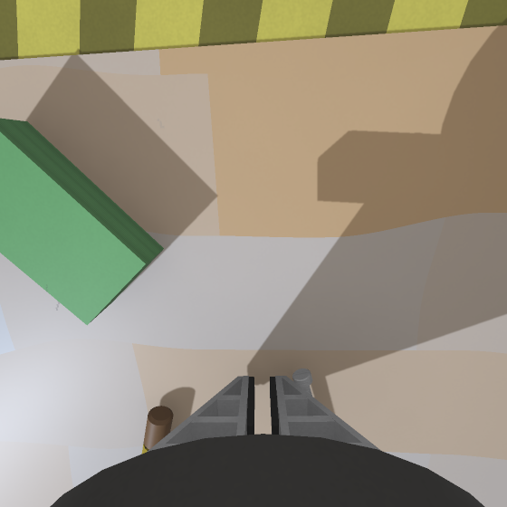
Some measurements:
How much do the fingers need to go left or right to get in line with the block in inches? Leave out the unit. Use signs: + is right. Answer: -1.9
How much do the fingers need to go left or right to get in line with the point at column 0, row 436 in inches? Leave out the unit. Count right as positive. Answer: -3.8
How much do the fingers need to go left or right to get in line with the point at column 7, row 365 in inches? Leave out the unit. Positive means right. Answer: -3.4
